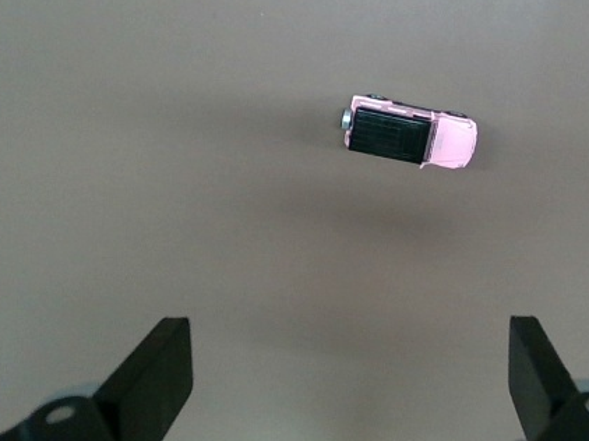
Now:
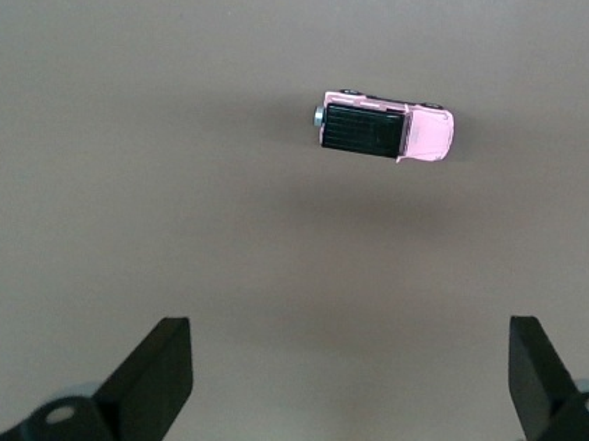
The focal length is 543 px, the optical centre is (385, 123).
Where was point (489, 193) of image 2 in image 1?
[506, 202]
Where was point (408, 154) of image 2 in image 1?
[431, 160]
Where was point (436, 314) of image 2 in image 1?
[448, 320]
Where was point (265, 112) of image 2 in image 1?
[291, 113]
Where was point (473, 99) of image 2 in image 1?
[497, 109]
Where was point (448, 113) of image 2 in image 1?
[472, 122]
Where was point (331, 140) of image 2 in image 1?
[358, 143]
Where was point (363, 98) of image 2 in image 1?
[390, 103]
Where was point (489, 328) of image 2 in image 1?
[499, 336]
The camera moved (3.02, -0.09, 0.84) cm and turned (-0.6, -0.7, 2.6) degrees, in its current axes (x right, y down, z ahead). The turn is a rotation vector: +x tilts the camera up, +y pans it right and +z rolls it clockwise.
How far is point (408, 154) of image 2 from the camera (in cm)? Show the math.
Same point in image 1: (431, 160)
Lens distortion: small
Without the rotation = (431, 160) rotated by (0.6, 0.7, -2.6) degrees = (439, 152)
Disparity in x = 439 - 408 = 31 px
Pixels from centre = 439 - 385 = 54 px
Depth = (focal length · move right - pixels from centre · move ahead) / disparity = (543 · 3.02 - 54 · 0.84) / 31 = (1639.86 - 45.36) / 31 = 1594.5 / 31 = 51.4 cm
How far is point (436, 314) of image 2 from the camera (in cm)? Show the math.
Same point in image 1: (448, 320)
Lens distortion: small
Without the rotation = (448, 320) rotated by (0.6, 0.7, -2.6) degrees = (463, 311)
Disparity in x = 463 - 436 = 27 px
Pixels from centre = 463 - 385 = 78 px
Depth = (focal length · move right - pixels from centre · move ahead) / disparity = (543 · 3.02 - 78 · 0.84) / 27 = (1639.86 - 65.52) / 27 = 1574.34 / 27 = 58.3 cm
